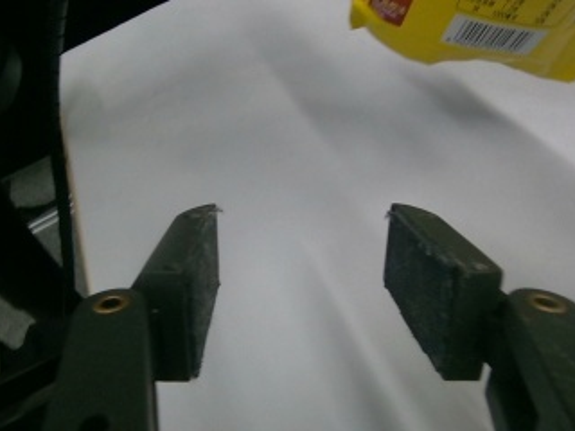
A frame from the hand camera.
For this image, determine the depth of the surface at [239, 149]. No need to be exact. Somewhere near 23 cm.
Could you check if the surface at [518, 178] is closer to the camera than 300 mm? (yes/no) Yes
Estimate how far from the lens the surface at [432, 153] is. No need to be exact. 20 cm.
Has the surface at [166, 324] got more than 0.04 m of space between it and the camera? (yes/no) Yes
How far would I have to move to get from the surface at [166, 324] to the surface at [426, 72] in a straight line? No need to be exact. It comes to 22 cm.
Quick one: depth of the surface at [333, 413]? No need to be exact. Roughly 15 cm.
